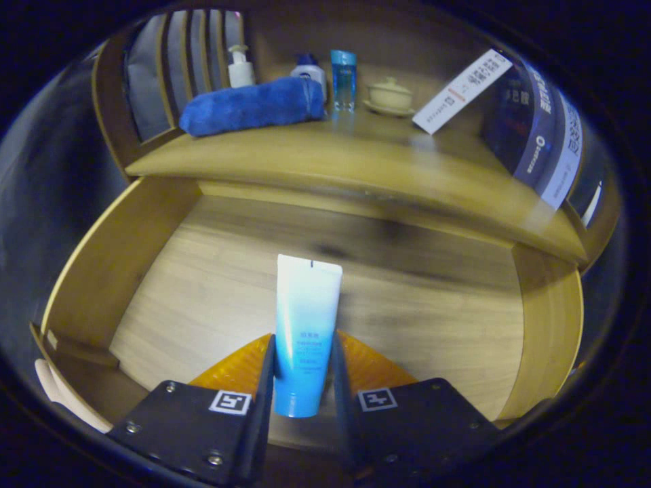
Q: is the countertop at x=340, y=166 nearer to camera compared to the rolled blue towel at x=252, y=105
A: yes
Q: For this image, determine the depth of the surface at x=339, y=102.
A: I'd say 29.4 centimeters.
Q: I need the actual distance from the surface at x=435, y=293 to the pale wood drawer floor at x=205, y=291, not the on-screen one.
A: Best guess: 23.9 centimeters.
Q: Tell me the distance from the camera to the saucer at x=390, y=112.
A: The depth is 26.5 centimeters.
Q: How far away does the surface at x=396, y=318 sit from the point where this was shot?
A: I'd estimate 18.7 centimeters.
